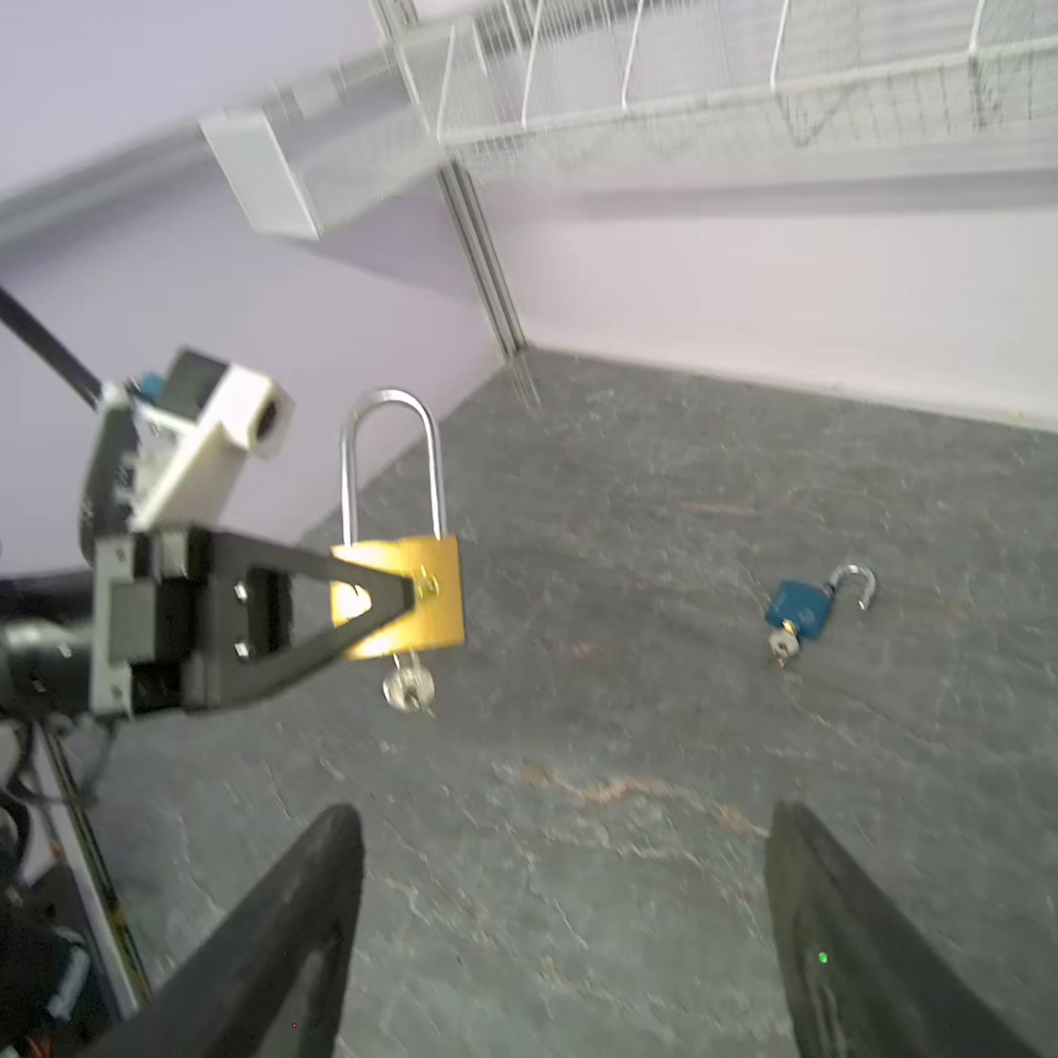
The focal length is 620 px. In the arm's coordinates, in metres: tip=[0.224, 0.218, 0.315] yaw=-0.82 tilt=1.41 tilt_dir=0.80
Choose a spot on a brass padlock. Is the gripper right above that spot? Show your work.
Brass padlock: at (426, 578)
Spot straight below the gripper: below the picture
Error right in the picture ≈ -0.082 m
Error up in the picture ≈ 0.149 m
Picture right, in the arm's axes = (cos(yaw), sin(yaw)) = (cos(-0.82), sin(-0.82)) = (0.682, -0.731)
Picture up, in the arm's axes = (-sin(yaw), cos(yaw)) = (0.731, 0.682)
Move = error right × picture right + error up × picture up = -0.082 × (0.682, -0.731) + 0.149 × (0.731, 0.682) = (0.053, 0.162) m
New position = tip + move = (0.224, 0.218) + (0.053, 0.162) = (0.277, 0.380) m
Distance to move = √(0.053² + 0.162²) = 0.170 m
Lined up (within 0.02 m)? 0.170 ≥ 0.02, so no
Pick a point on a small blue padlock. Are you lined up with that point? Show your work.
Small blue padlock: at (799, 608)
Spot straight below the gripper: below the picture
Error right in the picture ≈ 0.100 m
Error up in the picture ≈ 0.266 m
Picture right, in the arm's axes = (cos(yaw), sin(yaw)) = (cos(-0.82), sin(-0.82)) = (0.682, -0.731)
Picture up, in the arm's axes = (-sin(yaw), cos(yaw)) = (0.731, 0.682)
Move = error right × picture right + error up × picture up = 0.100 × (0.682, -0.731) + 0.266 × (0.731, 0.682) = (0.263, 0.108) m
New position = tip + move = (0.224, 0.218) + (0.263, 0.108) = (0.487, 0.326) m
Distance to move = √(0.263² + 0.108²) = 0.284 m
Lined up (within 0.02 m)? 0.284 ≥ 0.02, so no
